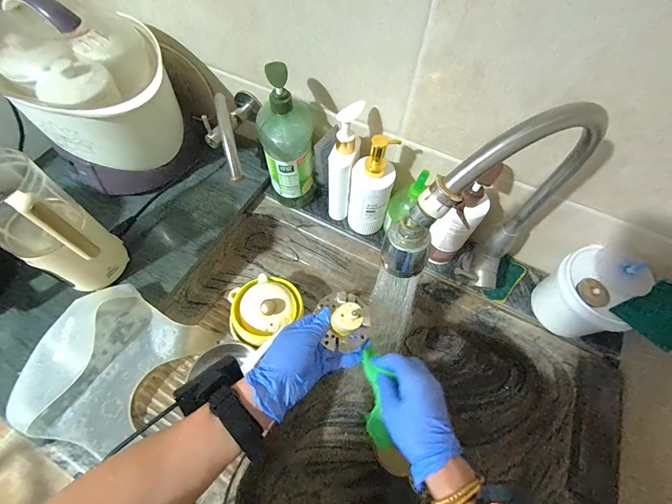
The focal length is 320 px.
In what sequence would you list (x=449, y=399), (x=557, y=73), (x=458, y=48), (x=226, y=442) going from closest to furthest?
(x=226, y=442) → (x=557, y=73) → (x=458, y=48) → (x=449, y=399)

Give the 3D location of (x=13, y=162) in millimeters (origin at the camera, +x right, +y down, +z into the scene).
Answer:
(-442, -123, 439)

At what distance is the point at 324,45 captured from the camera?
0.485 metres

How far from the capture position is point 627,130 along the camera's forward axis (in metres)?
0.386

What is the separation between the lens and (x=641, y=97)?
355 mm

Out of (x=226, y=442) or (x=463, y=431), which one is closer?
(x=226, y=442)

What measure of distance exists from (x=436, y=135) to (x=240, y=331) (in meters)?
0.476

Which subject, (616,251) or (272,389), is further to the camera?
(616,251)

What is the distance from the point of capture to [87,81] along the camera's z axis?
0.510m

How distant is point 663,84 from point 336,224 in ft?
1.630

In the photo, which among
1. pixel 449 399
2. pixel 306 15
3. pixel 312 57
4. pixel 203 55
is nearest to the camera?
pixel 306 15

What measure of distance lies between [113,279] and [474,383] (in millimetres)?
756

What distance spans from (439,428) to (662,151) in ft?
1.386

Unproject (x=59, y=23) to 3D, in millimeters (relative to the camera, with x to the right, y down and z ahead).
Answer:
(-423, -349, 489)

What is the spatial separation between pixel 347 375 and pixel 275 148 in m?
0.494

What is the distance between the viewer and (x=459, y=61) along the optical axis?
0.411 meters

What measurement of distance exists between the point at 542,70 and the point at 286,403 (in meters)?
0.468

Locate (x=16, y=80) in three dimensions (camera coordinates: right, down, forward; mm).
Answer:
(-521, -280, 523)

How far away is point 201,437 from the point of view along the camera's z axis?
287 mm

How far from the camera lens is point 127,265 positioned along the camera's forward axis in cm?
57.9

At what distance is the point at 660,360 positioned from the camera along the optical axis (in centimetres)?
47.0

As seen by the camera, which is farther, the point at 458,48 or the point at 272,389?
the point at 458,48

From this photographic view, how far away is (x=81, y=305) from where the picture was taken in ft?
1.648
